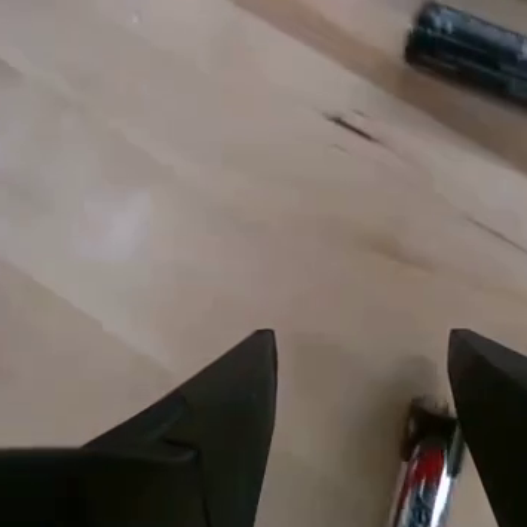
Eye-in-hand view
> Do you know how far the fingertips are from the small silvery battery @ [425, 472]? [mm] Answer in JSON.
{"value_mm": 35}
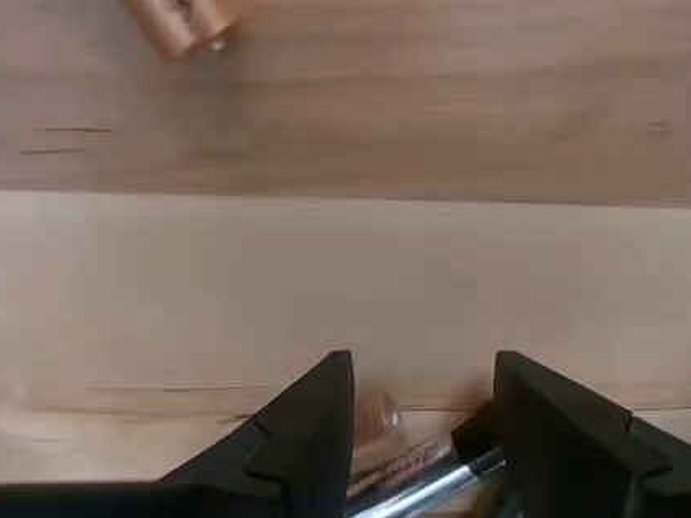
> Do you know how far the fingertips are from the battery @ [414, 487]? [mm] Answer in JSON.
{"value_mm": 33}
